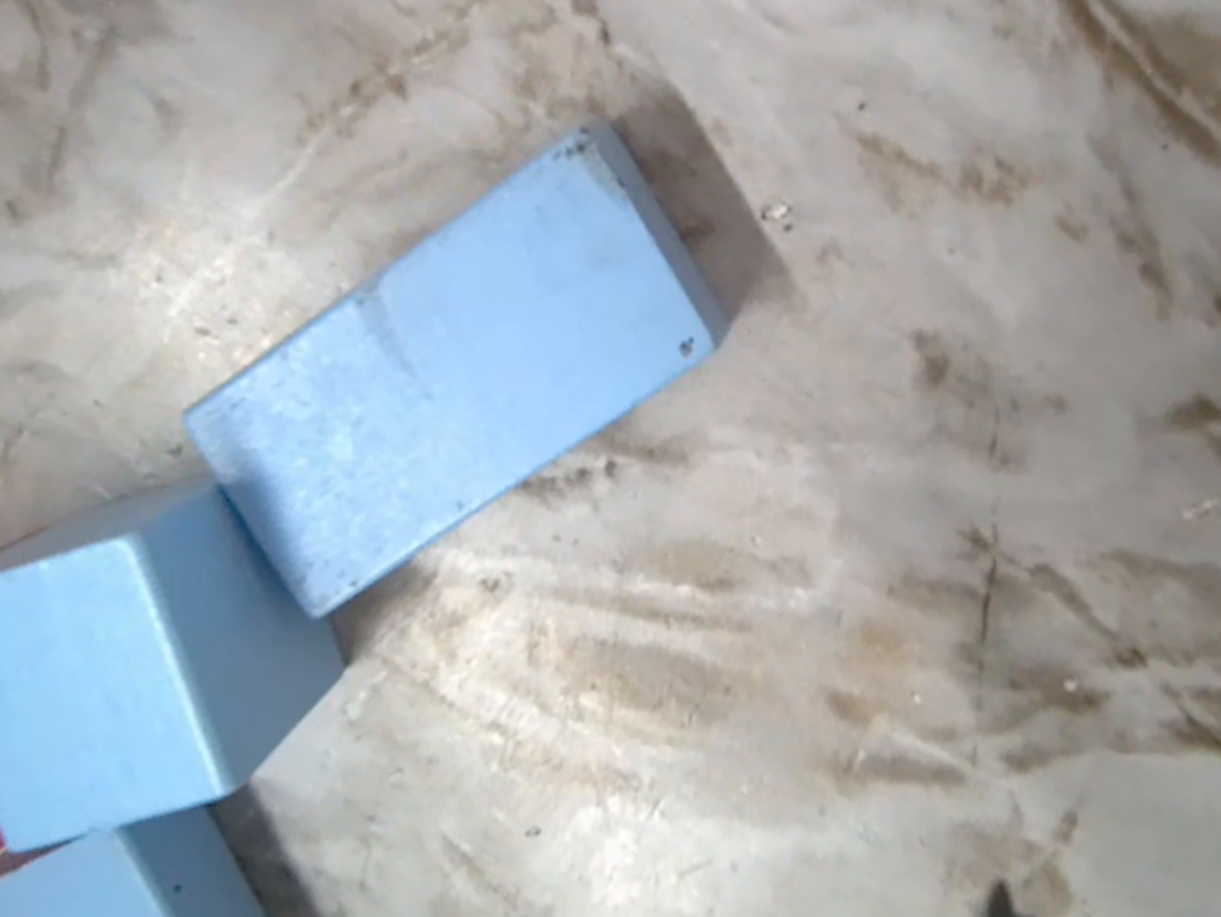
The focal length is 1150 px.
The true width of the matte light-blue rectangular bar block at pixel (550, 308) is 3 centimetres.
The actual length of the matte light-blue rectangular bar block at pixel (550, 308) is close to 6 centimetres.
Measured from the camera, the matte light-blue rectangular bar block at pixel (550, 308) is 13 centimetres away.
The actual distance between the matte light-blue rectangular bar block at pixel (550, 308) and the blue block at pixel (131, 662) is close to 6 centimetres.
